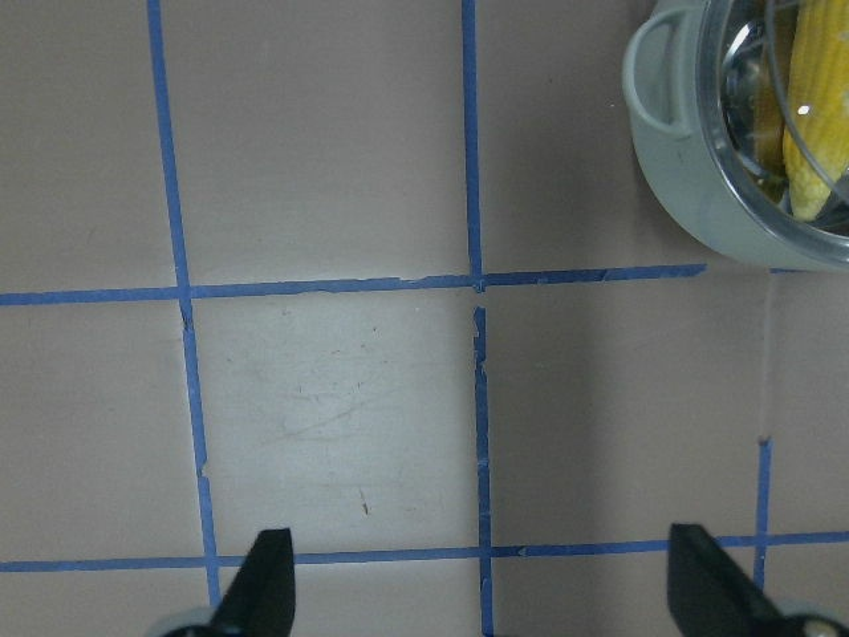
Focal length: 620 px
Distance from the end of the fingers to the lid located at (x=785, y=49), please. Use centimeters.
=> 41.8 centimeters
what depth is the corn located at (x=817, y=89) at
Use centimeters.
=> 39.1 centimeters
how far left or right do the fingers have to go to be in line with the corn located at (x=817, y=89)
Use centimeters.
=> Right by 23.4 centimeters
